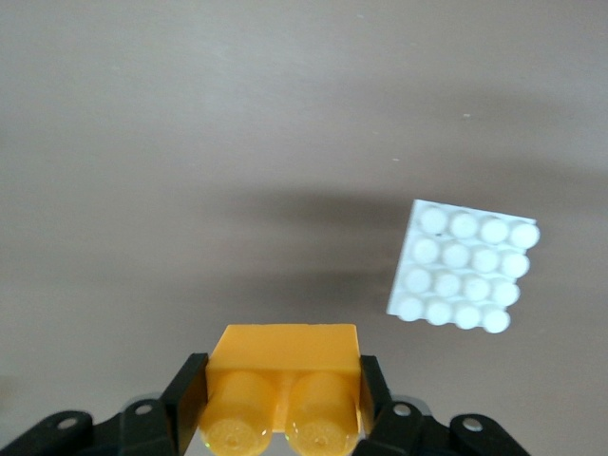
(1) Measured side to side, is the block at [463, 260] larger than 30 cm?
Solution: No
(2) Depth estimate for the block at [463, 260], please. Measure in centimetres. Tell me briefly.
Solution: The distance from the camera to the block at [463, 260] is 36.7 cm.
